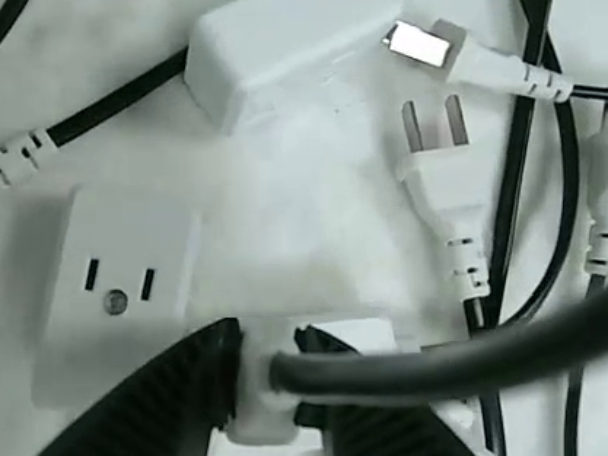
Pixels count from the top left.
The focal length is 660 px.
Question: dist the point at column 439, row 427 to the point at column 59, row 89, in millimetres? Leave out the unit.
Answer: 120

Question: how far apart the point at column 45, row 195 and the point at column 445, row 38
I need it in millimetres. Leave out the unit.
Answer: 109

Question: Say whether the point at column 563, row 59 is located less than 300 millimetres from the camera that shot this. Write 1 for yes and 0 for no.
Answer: 1

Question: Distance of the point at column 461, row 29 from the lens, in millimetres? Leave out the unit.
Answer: 174

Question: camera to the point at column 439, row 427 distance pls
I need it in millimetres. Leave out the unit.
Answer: 98

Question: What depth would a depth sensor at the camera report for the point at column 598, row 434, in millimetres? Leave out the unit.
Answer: 181

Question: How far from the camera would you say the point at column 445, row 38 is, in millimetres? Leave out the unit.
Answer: 177

